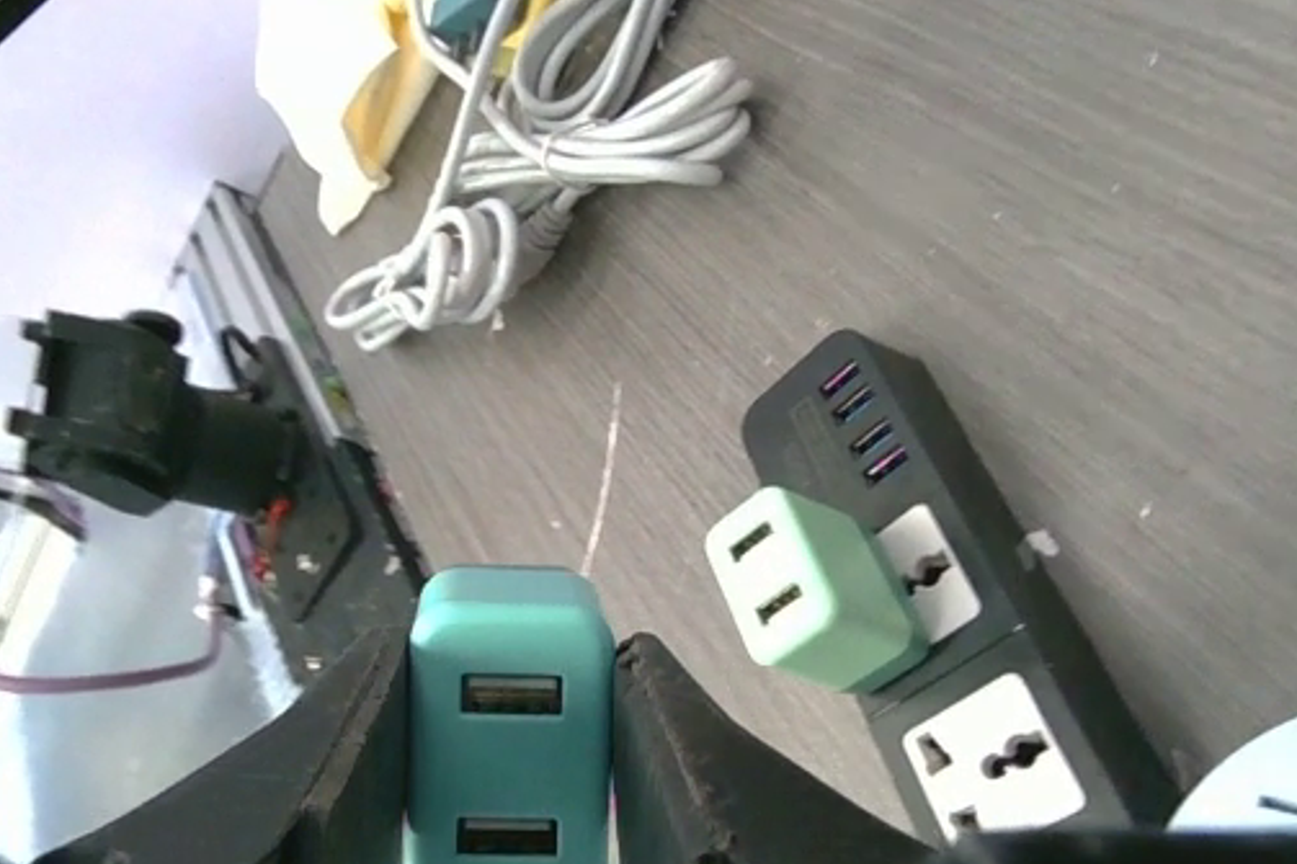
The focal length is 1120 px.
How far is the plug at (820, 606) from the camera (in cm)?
26.7
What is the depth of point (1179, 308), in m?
0.272
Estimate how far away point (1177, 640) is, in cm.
25.7
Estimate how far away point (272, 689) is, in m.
0.595
